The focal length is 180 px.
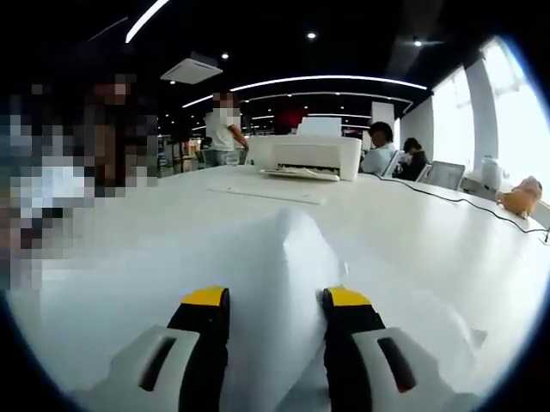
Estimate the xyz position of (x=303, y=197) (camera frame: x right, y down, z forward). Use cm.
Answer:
(5.9, -2.4, 37.4)

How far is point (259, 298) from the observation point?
12.3cm

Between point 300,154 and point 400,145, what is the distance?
6.04 m

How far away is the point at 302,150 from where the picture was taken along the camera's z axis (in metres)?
0.64

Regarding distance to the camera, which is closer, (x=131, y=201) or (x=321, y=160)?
(x=131, y=201)

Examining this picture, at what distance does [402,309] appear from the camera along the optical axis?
0.307 ft

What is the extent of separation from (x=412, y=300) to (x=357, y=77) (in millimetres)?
4224

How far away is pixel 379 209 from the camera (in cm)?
30.3

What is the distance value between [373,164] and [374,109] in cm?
417.8

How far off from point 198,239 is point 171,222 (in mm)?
86

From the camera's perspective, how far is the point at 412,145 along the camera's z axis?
173.5 cm

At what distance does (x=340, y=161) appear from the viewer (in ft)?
1.92

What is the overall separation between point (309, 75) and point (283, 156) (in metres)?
3.71

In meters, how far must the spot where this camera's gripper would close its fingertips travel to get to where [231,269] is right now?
0.06

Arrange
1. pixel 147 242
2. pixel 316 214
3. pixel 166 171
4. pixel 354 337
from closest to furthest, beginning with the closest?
pixel 354 337 < pixel 147 242 < pixel 316 214 < pixel 166 171

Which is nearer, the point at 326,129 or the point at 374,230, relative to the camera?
the point at 374,230

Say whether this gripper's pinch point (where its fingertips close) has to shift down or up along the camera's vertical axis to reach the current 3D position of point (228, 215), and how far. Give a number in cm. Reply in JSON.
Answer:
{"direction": "up", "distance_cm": 4.6}

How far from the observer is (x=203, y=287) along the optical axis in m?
0.13

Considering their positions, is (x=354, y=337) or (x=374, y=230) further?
(x=374, y=230)

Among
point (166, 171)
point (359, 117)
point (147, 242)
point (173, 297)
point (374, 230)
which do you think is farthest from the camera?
point (359, 117)

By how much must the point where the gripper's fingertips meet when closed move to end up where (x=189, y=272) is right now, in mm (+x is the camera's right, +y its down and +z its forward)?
(-89, 2, 16)

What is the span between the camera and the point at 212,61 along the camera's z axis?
7.534 feet

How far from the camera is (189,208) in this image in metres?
0.32

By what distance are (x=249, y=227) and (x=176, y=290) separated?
0.438 feet

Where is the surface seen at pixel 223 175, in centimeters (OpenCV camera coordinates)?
(-20.8, -13.6, 70.5)

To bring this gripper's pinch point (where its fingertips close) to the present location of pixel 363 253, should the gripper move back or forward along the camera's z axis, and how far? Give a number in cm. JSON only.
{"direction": "forward", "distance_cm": 4.4}

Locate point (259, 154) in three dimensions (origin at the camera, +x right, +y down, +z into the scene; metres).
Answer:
(-0.064, -0.218, 0.694)
